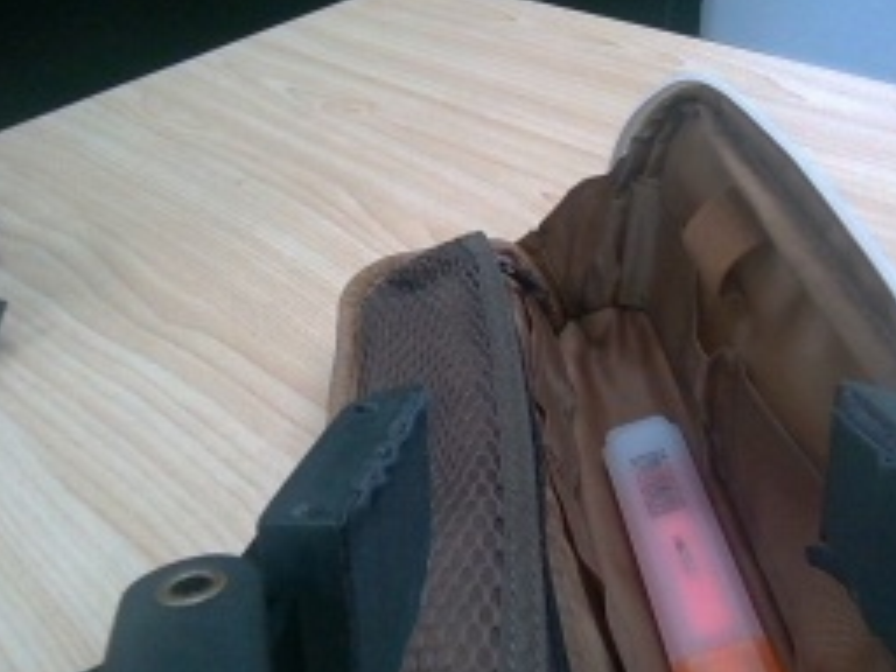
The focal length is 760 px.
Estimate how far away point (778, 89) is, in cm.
44.6
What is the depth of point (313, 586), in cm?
7.0
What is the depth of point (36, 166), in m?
0.425
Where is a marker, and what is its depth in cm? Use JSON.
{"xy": [705, 614], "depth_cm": 19.5}
